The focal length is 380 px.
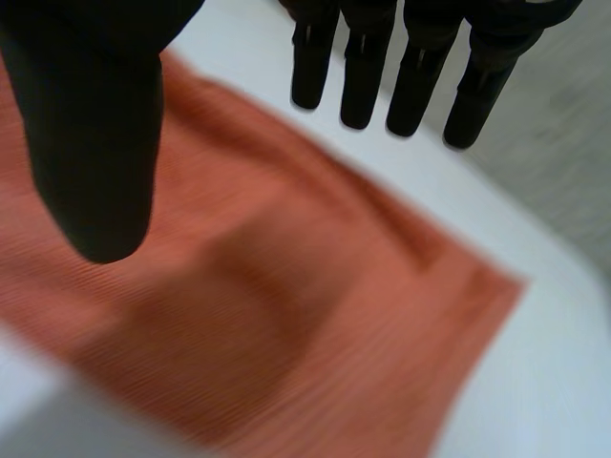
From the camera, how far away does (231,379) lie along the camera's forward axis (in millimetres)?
210

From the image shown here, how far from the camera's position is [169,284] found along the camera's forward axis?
0.227 metres

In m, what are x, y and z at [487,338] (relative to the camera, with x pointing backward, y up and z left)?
(-0.351, -0.106, -0.174)

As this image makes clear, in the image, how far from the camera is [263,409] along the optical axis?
0.208 m

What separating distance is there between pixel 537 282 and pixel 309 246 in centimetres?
35.0

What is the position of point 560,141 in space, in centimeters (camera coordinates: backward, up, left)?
(-56.6, 12.8, -39.3)

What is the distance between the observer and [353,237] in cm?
34.6

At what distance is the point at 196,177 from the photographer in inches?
11.76

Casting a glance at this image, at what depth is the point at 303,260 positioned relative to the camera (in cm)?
29.6

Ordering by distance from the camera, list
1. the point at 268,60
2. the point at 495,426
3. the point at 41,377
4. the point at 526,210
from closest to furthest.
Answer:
the point at 41,377 < the point at 495,426 < the point at 268,60 < the point at 526,210

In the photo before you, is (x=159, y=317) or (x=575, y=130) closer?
(x=159, y=317)

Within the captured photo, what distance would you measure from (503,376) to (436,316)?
0.252 feet

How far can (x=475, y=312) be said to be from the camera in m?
0.368

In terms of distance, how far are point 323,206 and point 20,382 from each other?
250 millimetres

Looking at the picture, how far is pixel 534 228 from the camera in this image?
2.024 feet

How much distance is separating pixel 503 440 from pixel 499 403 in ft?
0.101

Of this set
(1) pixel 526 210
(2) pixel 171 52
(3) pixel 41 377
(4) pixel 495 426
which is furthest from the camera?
(1) pixel 526 210

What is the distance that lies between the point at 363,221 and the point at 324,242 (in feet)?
0.206

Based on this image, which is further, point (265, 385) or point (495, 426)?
point (495, 426)

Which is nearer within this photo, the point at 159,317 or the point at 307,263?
the point at 159,317

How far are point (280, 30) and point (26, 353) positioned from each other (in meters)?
0.610

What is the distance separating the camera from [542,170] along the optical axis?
0.594m

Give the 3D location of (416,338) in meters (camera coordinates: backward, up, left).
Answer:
(-0.304, -0.091, -0.093)
